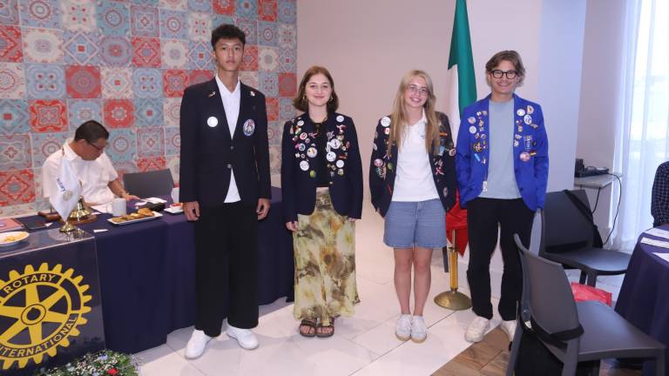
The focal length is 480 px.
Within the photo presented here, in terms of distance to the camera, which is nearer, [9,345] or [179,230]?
[9,345]

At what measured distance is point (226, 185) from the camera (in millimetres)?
2477

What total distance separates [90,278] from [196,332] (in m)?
0.66

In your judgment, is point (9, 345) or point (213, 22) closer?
point (9, 345)

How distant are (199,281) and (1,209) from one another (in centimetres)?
328

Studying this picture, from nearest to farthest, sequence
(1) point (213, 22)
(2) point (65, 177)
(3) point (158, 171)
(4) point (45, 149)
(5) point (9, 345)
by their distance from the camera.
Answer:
(5) point (9, 345) < (2) point (65, 177) < (3) point (158, 171) < (4) point (45, 149) < (1) point (213, 22)

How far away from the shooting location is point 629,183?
423 cm

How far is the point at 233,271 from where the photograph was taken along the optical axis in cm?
265

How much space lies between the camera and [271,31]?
6719 mm

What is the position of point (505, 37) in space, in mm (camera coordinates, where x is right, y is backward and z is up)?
(1177, -3311, 1033)

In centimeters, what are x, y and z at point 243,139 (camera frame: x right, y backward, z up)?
(-48, -253, 25)

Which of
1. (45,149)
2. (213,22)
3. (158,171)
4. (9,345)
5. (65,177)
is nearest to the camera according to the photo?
(9,345)

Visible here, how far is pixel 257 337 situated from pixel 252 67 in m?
4.47

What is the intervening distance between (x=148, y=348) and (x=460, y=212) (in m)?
2.07

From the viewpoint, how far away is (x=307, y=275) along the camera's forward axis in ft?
9.05

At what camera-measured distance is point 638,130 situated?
13.6ft

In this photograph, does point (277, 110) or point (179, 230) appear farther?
point (277, 110)

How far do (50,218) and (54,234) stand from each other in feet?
1.31

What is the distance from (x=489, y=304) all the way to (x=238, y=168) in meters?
1.65

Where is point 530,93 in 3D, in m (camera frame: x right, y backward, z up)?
(1.32, -3.25, 0.64)

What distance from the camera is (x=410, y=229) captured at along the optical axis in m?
2.62

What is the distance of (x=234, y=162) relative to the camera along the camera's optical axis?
8.20 feet

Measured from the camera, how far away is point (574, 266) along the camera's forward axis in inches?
111
